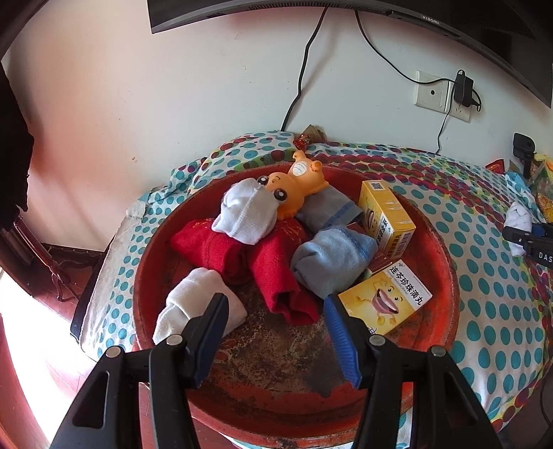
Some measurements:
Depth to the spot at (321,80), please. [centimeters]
Approximately 36.5 cm
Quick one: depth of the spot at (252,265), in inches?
Approximately 7.5 in
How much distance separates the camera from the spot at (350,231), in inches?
Approximately 7.3 in
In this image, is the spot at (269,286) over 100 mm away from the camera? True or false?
True
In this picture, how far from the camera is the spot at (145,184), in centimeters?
Approximately 59.2 cm
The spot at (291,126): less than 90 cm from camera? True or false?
True
